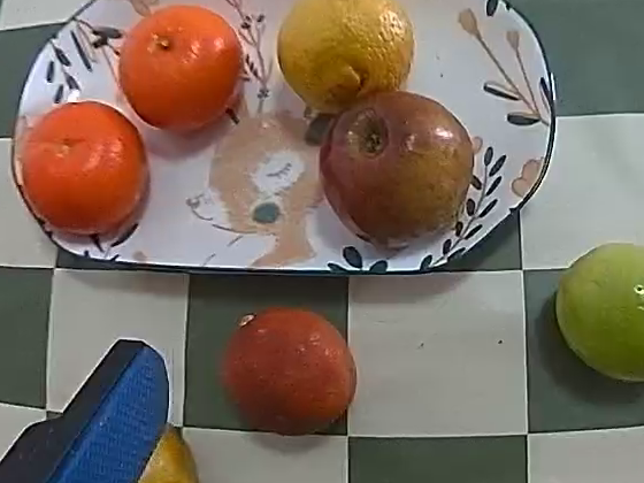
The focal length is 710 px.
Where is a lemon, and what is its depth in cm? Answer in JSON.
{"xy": [346, 44], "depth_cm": 28.9}
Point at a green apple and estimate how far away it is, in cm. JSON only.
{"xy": [628, 312], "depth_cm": 26.4}
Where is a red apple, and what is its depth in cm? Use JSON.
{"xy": [398, 168], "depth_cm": 27.1}
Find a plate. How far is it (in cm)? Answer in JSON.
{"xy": [513, 76], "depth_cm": 32.8}
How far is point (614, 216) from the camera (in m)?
0.32
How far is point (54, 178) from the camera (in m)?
0.28
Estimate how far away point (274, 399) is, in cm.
25.7
